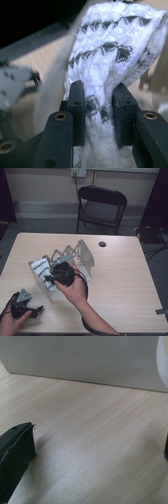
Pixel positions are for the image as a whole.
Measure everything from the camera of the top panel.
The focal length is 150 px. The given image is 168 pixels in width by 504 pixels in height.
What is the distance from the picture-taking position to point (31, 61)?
1.193 ft

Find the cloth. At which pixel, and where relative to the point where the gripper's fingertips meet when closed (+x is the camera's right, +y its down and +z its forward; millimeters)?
(113, 45), offset (11, -31, -16)

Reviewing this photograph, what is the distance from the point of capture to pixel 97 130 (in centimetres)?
8.5

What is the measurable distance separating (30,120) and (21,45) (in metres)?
1.22

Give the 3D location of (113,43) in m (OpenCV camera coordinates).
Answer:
(0.019, -0.026, 0.098)

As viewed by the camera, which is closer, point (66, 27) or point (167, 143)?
point (167, 143)

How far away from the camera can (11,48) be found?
4.350 ft

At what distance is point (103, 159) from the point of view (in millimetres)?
86

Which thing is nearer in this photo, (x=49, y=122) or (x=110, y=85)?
(x=49, y=122)

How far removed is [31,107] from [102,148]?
23.1cm

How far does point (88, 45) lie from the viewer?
115mm

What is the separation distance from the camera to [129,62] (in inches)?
3.62

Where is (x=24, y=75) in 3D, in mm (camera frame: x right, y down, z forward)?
(-73, -11, 186)

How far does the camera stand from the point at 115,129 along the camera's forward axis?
0.277 ft

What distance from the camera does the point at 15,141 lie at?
58 millimetres

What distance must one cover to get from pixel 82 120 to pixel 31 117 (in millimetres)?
224

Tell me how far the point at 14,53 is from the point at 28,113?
3.800 feet

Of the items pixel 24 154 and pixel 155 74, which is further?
pixel 155 74
